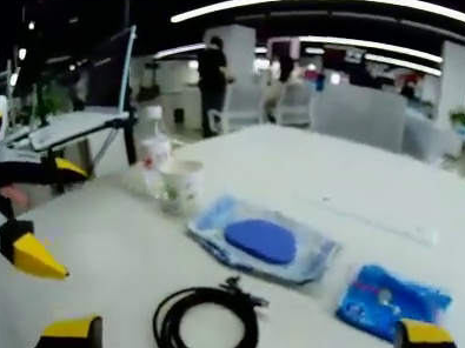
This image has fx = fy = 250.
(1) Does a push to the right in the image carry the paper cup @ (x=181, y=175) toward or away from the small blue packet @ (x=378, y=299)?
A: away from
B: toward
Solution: B
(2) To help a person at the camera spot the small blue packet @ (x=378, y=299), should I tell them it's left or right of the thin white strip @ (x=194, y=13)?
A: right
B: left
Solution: A
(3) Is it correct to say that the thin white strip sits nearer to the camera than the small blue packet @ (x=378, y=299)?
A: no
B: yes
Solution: A
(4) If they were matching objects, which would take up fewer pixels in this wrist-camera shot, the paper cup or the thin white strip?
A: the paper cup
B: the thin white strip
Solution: B
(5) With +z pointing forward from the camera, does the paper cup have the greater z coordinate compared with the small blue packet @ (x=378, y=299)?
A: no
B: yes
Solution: B
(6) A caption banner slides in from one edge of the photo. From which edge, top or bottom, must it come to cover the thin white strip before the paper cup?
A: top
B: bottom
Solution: A
